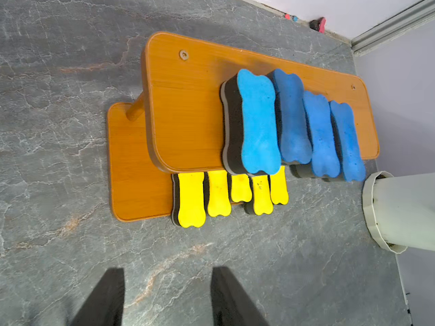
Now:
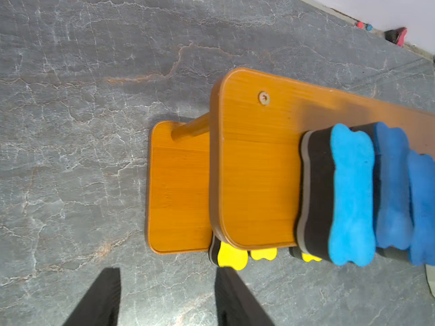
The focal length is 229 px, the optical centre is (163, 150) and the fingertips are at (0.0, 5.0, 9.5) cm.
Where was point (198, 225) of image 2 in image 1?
[159, 193]
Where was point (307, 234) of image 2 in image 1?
[229, 157]
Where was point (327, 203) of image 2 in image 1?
[239, 128]
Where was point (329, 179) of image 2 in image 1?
[238, 109]
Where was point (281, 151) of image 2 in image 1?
[203, 96]
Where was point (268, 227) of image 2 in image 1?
[198, 155]
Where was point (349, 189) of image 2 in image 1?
[256, 116]
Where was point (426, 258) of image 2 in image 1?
[326, 171]
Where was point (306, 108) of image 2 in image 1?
[221, 63]
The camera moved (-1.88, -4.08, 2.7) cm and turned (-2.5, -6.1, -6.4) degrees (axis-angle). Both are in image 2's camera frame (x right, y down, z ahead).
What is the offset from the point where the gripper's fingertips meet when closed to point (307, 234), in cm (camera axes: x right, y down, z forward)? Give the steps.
In image 1: (229, 157)
Lens distortion: small
With the camera's turn undone = (229, 157) rotated by (2.5, 6.1, 6.4) degrees = (256, 156)
Disparity in y = 156 - 234 = -78 px
Pixels from centre = 156 - 150 = 6 px
Depth = (focal length · move down - pixels from centre · move ahead) / disparity = (229 · (-4.08) - 6 · 2.7) / (-78) = (-934.32 - 16.2) / (-78) = -950.52 / (-78) = 12.2 cm
Right of the camera ≈ 7.7 cm
Down from the camera ≈ 4.2 cm
Offset = (right, down, depth) - fingertips = (7.7, 4.2, 12.2) - (0.0, 5.0, 9.5) = (7.7, -0.8, 2.7) cm
Between the fingers? no
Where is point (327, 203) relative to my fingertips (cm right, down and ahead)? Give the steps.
In image 1: (239, 128)
Lens distortion: small
With the camera's turn undone = (239, 128) rotated by (2.5, 6.1, 6.4) degrees = (270, 127)
Disparity in y = 127 - 203 = -76 px
Pixels from centre = 127 - 150 = -23 px
Depth = (focal length · move down - pixels from centre · move ahead) / disparity = (229 · (-4.08) - (-23) · 2.7) / (-76) = (-934.32 - (-62.1)) / (-76) = -872.22 / (-76) = 11.5 cm
Right of the camera ≈ 8.2 cm
Down from the camera ≈ 2.5 cm
Offset = (right, down, depth) - fingertips = (8.2, 2.5, 11.5) - (0.0, 5.0, 9.5) = (8.2, -2.5, 2.0) cm
Between the fingers? no
